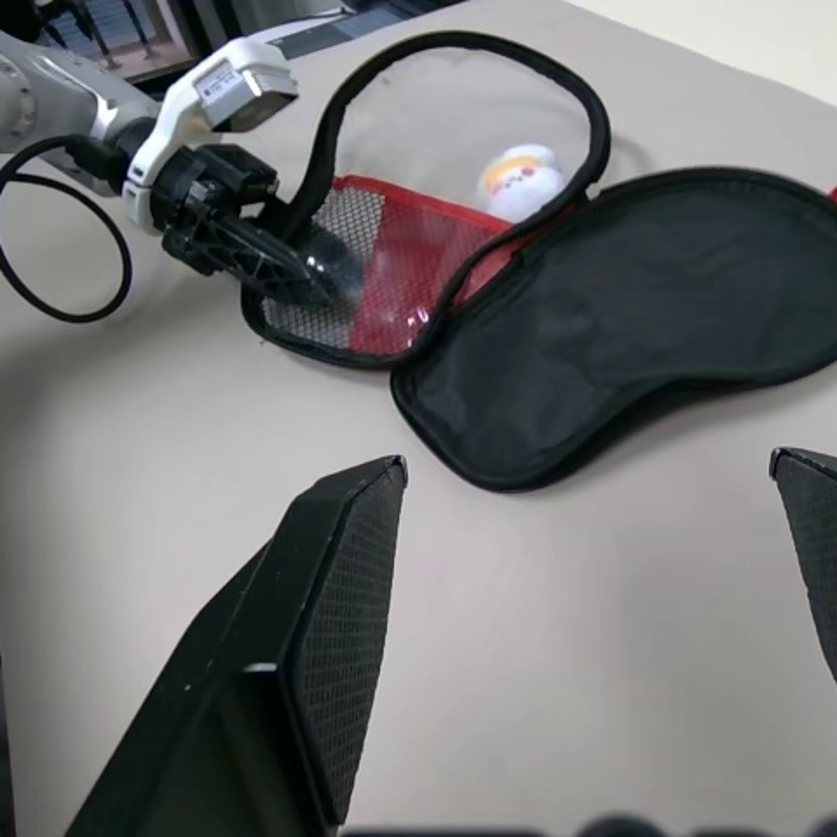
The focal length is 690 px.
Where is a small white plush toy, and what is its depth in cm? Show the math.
Pixel: (523, 178)
Opposite edges: (486, 209), (555, 154)
Size in pixels = √((555 - 486)² + (209 - 154)²) = 88 px
Real size ≈ 5.6 cm
Depth = focal length · real size / size in pixels = 690 · 5.6 / 88 = 43.9 cm
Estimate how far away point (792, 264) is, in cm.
35.9
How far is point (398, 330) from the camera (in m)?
0.37
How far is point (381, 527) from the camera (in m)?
0.09
